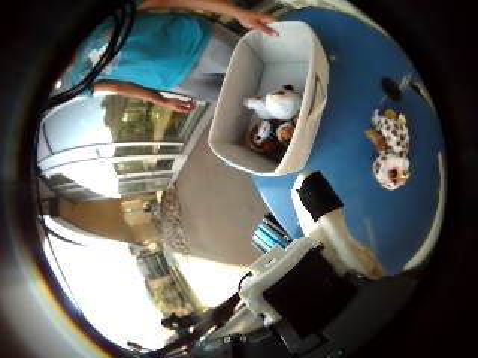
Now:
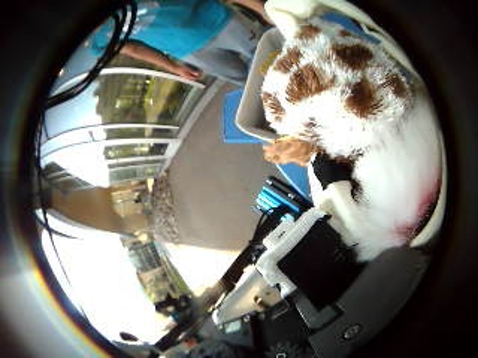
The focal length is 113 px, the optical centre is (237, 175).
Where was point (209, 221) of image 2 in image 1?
[216, 235]
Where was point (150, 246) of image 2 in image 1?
[159, 255]
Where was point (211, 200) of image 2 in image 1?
[217, 215]
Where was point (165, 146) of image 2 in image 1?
[171, 162]
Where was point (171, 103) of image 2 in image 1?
[175, 119]
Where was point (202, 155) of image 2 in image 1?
[207, 171]
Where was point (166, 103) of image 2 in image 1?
[171, 119]
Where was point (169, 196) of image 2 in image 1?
[177, 208]
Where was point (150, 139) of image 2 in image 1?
[156, 155]
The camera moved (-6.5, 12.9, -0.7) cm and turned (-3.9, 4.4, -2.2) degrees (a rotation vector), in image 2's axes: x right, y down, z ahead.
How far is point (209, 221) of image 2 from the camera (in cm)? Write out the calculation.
In image 1: (216, 235)
Lens distortion: too large to triangulate
Estimated depth ≈ 216.0 cm
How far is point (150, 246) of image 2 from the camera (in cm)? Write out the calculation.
In image 1: (159, 255)
Lens distortion: too large to triangulate
Estimated depth ≈ 519.3 cm
